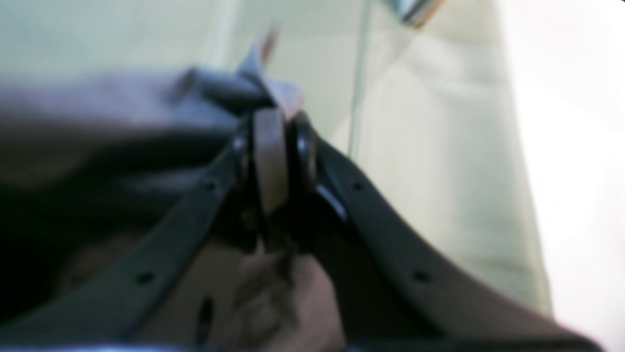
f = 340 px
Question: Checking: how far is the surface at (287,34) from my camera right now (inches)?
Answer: 11.8in

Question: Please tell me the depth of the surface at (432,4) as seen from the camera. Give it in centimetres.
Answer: 32.7cm

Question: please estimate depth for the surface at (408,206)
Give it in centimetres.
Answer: 28.2cm

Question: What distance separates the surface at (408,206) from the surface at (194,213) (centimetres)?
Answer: 23.4cm

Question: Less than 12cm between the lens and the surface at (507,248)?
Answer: No

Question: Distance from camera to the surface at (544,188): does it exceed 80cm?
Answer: No

